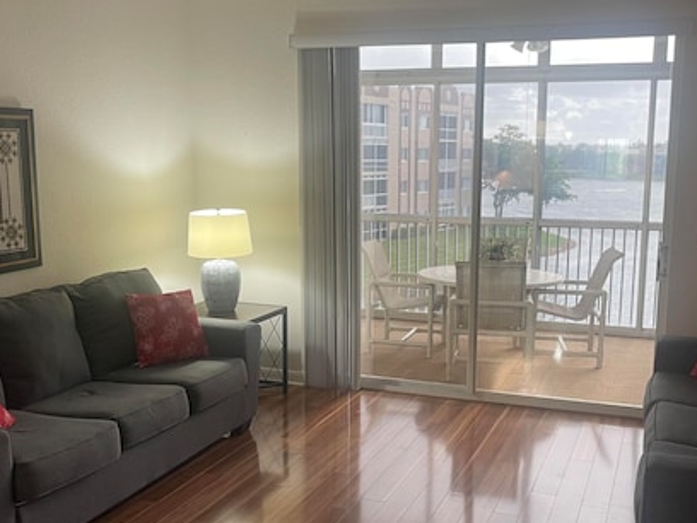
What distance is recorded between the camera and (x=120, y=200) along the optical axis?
4.87m

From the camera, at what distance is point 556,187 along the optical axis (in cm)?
483

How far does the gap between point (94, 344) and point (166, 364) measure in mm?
375

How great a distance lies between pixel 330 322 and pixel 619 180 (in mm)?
2023

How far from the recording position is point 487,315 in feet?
16.8

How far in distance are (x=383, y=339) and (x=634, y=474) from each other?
1.99m

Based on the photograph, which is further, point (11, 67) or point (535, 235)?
point (535, 235)

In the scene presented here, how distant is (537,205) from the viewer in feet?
16.0

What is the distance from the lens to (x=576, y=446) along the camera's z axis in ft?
14.1

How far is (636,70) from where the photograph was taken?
4576mm

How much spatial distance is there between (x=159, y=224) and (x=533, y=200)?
236 centimetres

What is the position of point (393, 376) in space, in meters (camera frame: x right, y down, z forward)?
(0.31, 0.78, 5.42)

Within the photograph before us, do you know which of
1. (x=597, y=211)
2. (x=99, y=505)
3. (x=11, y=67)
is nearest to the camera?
(x=99, y=505)

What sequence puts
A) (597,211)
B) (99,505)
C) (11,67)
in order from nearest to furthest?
(99,505) < (11,67) < (597,211)

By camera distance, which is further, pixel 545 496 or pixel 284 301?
pixel 284 301

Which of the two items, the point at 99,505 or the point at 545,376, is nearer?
the point at 99,505

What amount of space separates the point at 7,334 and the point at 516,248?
9.55 ft

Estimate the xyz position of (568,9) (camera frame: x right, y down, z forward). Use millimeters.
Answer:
(1233, -1411, 4544)

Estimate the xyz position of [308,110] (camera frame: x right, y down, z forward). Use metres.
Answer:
(-0.25, -0.96, 5.21)

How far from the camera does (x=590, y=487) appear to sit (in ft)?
12.4

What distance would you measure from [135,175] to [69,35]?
0.92 metres

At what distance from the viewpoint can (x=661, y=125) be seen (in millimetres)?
4552

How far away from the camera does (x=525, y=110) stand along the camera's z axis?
482 cm
